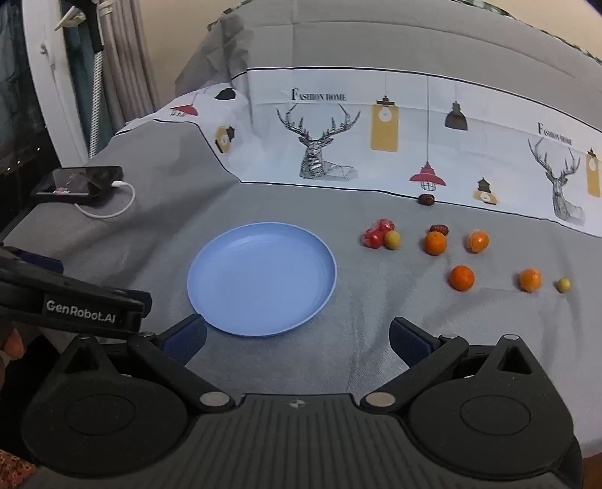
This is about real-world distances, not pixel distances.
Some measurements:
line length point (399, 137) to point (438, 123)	99 mm
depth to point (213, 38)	588 mm
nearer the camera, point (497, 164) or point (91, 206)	point (91, 206)
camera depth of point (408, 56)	487 mm
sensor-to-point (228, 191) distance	543 mm
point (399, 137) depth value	550 mm
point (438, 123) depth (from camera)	518 mm
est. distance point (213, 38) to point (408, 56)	517 mm
